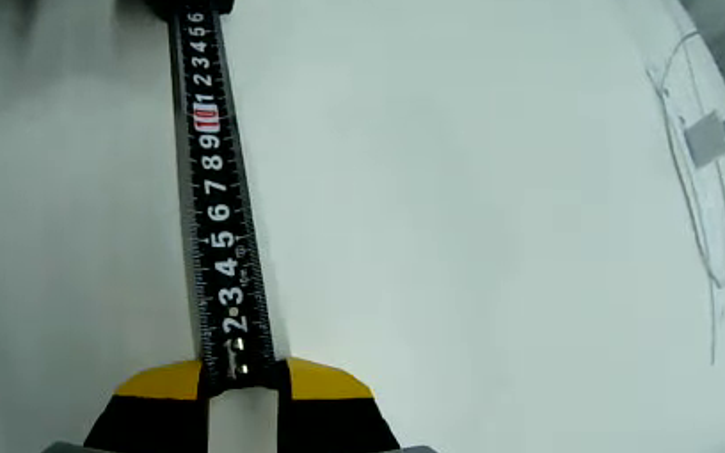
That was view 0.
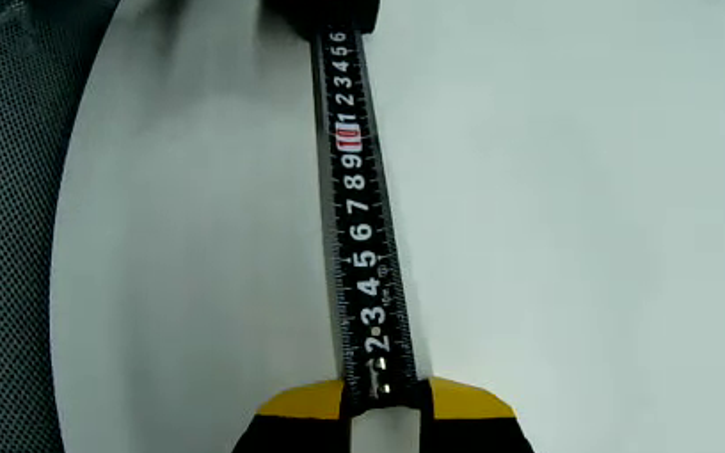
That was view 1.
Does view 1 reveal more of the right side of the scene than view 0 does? No.
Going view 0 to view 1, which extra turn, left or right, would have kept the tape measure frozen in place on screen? Right.
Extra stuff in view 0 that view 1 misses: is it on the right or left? Right.
